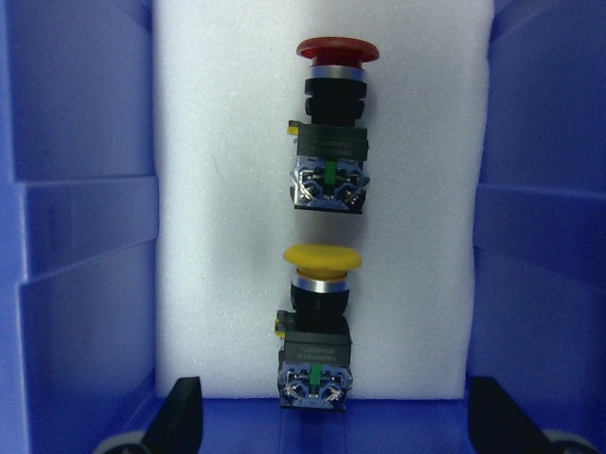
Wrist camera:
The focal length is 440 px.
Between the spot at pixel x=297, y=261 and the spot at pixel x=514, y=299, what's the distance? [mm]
~98 mm.
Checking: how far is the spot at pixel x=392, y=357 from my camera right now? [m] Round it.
~0.24 m.
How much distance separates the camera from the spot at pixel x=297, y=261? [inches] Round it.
~8 in.
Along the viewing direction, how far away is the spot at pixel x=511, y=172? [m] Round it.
~0.20 m.
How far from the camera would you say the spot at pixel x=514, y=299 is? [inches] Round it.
~8 in.
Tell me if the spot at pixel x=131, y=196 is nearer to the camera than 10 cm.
Nope.
